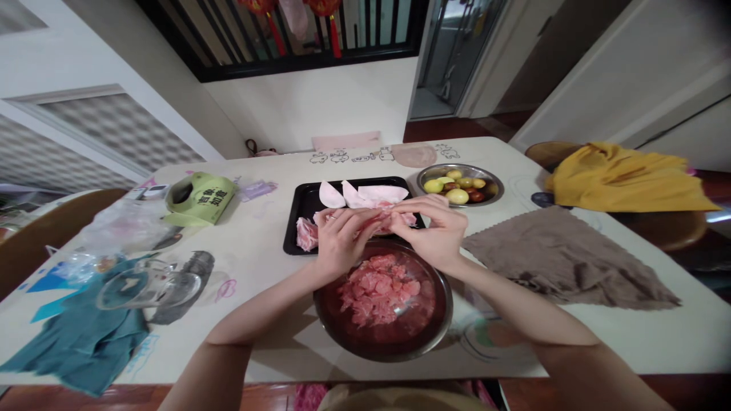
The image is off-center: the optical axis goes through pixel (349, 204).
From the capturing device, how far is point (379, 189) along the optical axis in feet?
1.616

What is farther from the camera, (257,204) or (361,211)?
(257,204)

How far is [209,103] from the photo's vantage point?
928 millimetres

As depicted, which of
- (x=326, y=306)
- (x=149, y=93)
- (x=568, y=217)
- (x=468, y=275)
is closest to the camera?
(x=468, y=275)

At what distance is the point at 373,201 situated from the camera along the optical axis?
0.445 metres

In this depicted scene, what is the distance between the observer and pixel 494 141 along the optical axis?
2.213 ft

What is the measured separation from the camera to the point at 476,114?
2.214 metres

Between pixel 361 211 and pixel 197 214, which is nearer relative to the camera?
pixel 361 211

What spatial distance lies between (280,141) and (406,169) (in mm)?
927

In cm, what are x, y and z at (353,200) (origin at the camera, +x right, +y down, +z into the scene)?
(1.1, -1.5, 49.7)

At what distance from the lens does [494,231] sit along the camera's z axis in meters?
0.416

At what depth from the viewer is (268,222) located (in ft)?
1.626

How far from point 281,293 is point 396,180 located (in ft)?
1.434

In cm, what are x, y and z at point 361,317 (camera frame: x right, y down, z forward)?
(2.0, 25.8, 30.7)

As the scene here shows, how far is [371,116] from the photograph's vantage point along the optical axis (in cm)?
101.0

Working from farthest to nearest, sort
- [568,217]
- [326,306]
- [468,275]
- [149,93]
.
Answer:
[149,93] → [568,217] → [326,306] → [468,275]

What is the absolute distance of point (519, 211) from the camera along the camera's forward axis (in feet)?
1.484

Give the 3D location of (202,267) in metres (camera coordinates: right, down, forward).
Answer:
(-0.355, 0.203, 0.434)

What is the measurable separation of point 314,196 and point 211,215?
29.1 centimetres

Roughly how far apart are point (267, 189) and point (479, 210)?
2.026 feet

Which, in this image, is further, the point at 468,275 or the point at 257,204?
the point at 257,204

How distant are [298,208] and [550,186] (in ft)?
2.275

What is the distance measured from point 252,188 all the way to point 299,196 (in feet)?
0.593
